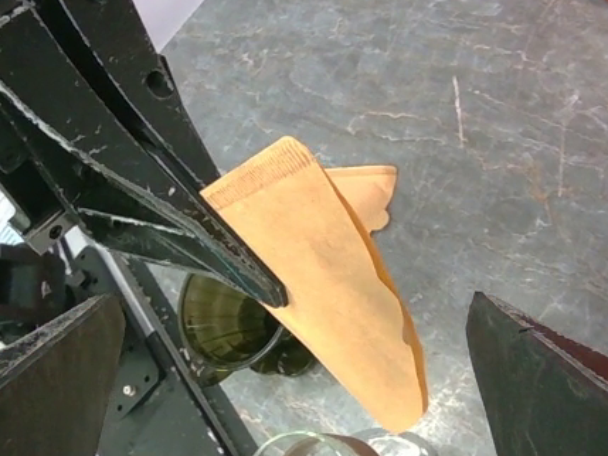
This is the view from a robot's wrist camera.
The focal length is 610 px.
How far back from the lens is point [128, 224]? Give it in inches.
Around 9.0 inches
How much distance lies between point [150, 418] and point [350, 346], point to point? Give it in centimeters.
Around 40.9 centimeters
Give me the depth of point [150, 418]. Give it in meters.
Around 0.560 meters
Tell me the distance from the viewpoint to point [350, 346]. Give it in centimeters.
Around 20.7 centimeters
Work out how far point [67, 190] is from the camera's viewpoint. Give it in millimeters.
Around 210 millimeters
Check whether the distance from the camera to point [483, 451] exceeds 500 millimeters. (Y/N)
N
